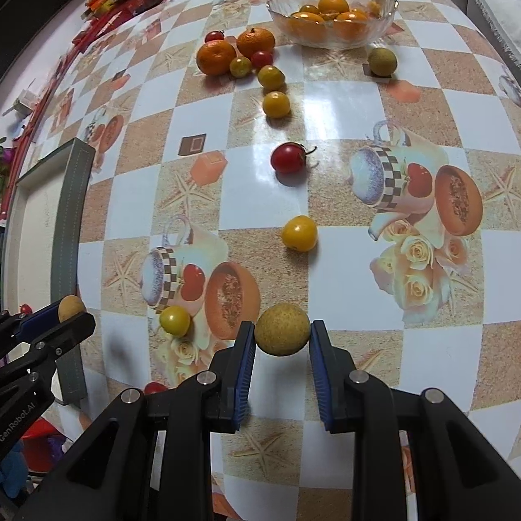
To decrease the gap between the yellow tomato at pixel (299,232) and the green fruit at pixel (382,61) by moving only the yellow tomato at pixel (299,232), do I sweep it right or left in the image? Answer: Right
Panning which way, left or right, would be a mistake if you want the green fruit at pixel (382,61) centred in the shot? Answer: Left
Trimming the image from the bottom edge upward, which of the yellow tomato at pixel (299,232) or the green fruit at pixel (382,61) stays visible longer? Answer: The green fruit
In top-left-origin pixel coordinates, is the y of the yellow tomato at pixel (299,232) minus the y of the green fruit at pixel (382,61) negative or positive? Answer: Positive
